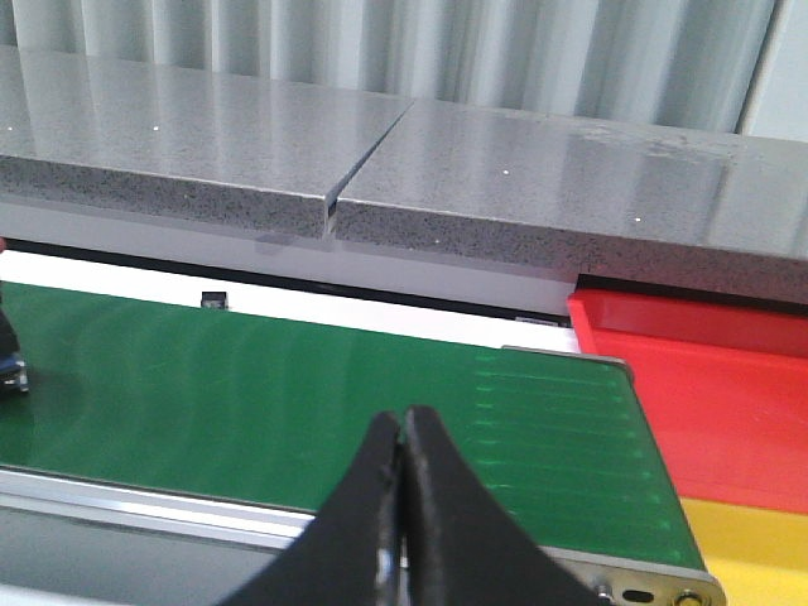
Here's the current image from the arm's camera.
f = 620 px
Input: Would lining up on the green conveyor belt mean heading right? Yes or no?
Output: No
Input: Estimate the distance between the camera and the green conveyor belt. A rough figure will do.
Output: 31 centimetres
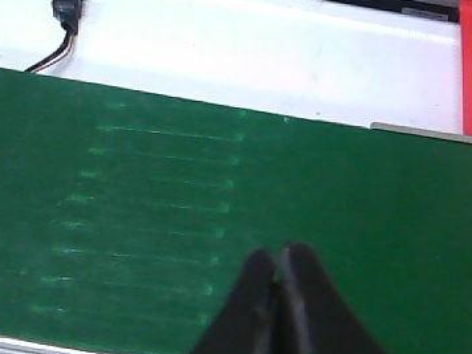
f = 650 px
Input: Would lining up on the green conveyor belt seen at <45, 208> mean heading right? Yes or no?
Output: No
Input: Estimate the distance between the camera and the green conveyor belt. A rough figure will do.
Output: 33 centimetres
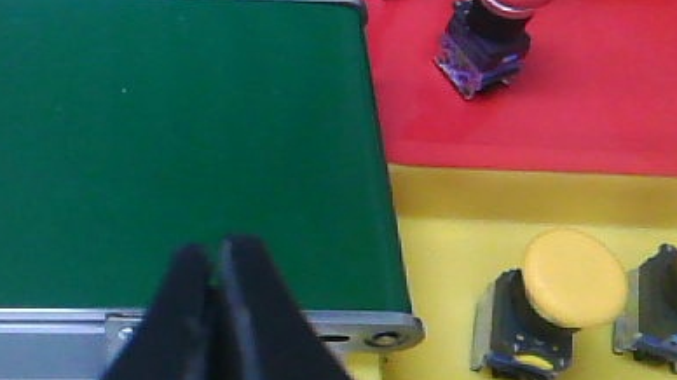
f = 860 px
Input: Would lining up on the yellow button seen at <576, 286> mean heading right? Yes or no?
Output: Yes
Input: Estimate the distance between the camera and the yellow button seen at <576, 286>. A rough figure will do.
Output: 31 centimetres
